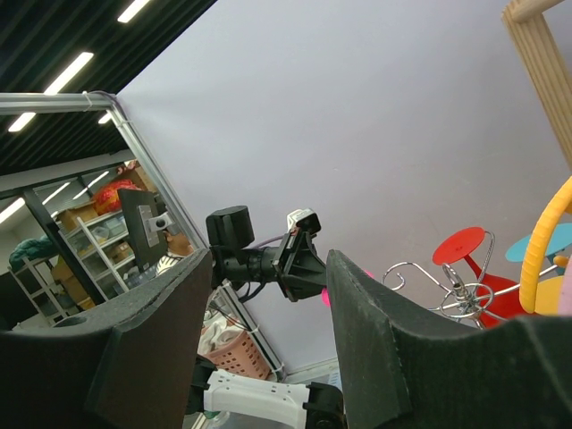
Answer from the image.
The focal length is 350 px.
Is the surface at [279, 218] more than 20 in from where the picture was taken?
Yep.
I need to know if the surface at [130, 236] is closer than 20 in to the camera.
Nope.
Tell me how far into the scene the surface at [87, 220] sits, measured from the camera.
160 in.
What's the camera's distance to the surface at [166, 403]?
4 in.
